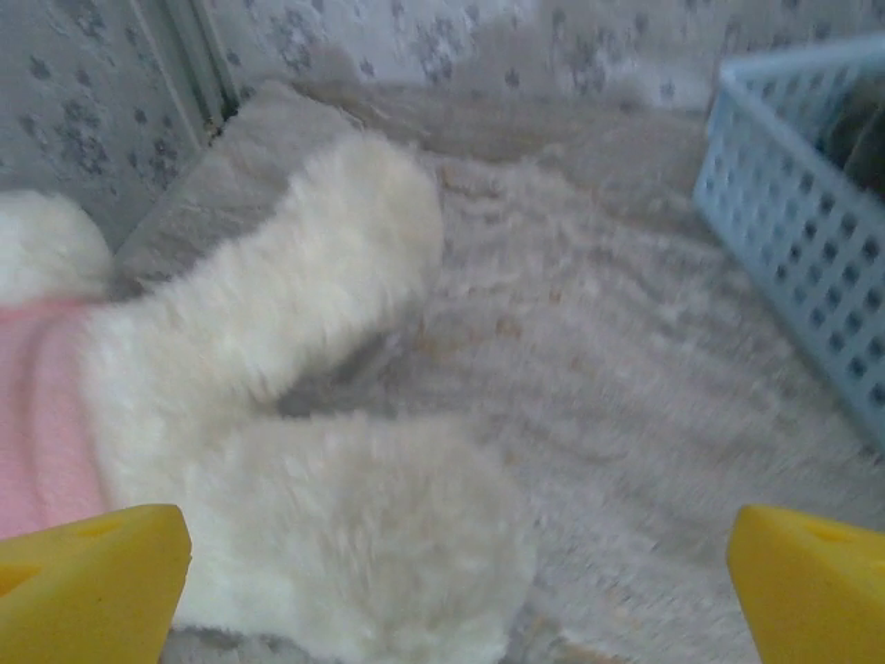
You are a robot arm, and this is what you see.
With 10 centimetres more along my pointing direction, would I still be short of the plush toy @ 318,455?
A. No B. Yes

A.

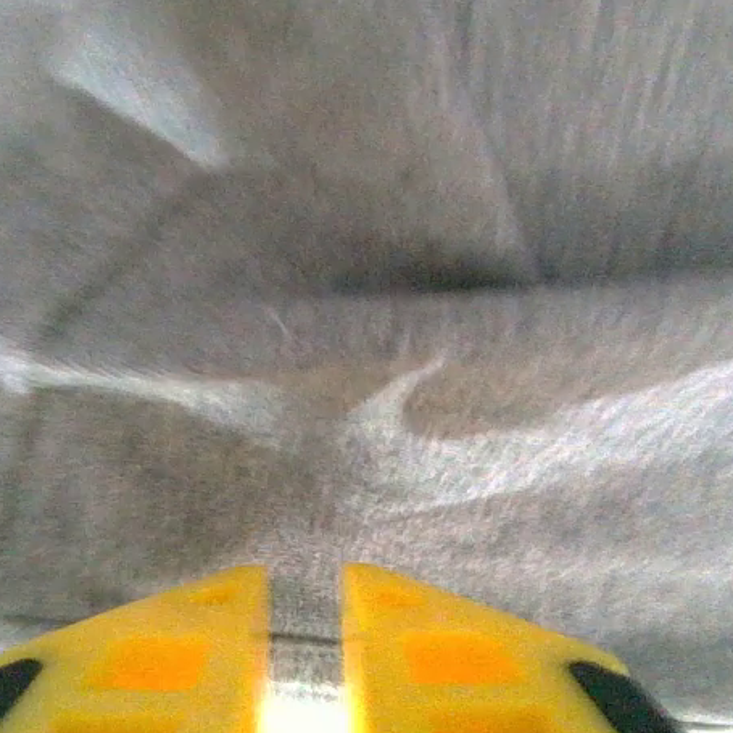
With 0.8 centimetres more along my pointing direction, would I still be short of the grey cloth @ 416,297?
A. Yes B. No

A.

